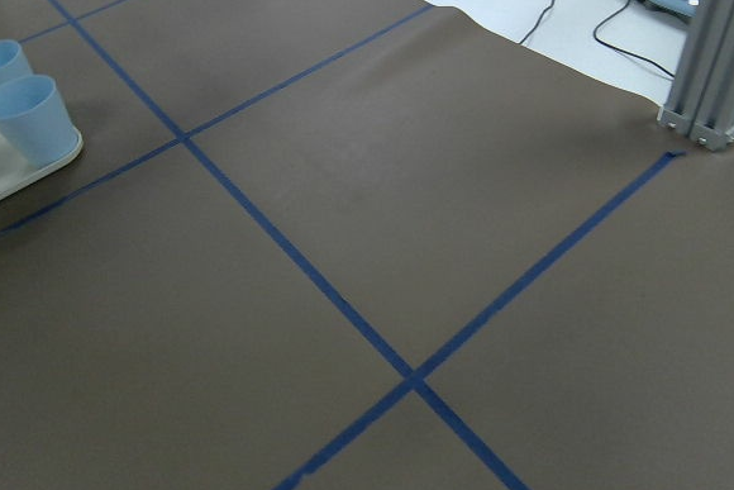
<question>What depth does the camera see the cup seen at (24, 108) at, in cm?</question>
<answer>approximately 65.7cm</answer>
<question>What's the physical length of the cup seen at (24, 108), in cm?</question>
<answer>approximately 10.1cm</answer>
